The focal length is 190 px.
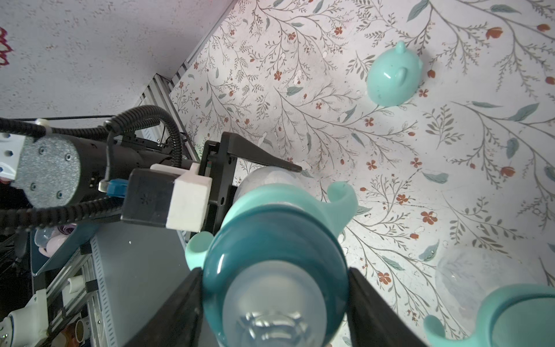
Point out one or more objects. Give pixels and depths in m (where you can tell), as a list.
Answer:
- mint handles [339,198]
- loose mint eared cap [395,75]: 0.247 m

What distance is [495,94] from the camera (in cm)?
23.8

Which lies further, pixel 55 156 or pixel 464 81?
pixel 464 81

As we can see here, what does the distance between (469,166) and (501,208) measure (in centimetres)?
5.3

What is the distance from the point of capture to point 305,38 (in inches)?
14.41

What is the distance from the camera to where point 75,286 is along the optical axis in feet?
2.018

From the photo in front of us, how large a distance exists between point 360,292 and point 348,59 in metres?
0.341

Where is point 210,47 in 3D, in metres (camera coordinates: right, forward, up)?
(-0.163, 0.486, 0.285)

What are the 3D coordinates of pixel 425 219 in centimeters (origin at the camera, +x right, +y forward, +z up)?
(19.6, 25.3, -6.0)

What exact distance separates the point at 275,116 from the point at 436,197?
27.5 centimetres

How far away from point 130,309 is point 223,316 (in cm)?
61.6

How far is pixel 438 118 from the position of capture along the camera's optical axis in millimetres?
260

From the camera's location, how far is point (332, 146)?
0.319 m

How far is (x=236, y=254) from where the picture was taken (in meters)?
0.077

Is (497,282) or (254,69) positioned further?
(254,69)

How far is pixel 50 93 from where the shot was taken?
0.482 m

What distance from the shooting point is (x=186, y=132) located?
48.6 cm

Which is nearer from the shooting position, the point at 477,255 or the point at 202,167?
the point at 202,167
